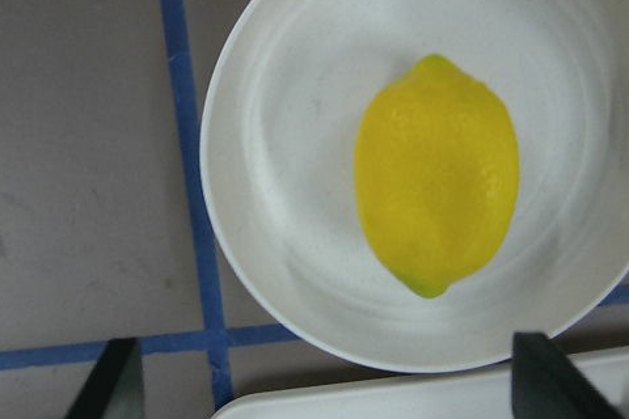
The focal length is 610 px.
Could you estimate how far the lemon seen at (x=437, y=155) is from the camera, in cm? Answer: 21.4
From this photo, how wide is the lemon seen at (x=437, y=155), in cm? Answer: 6.7
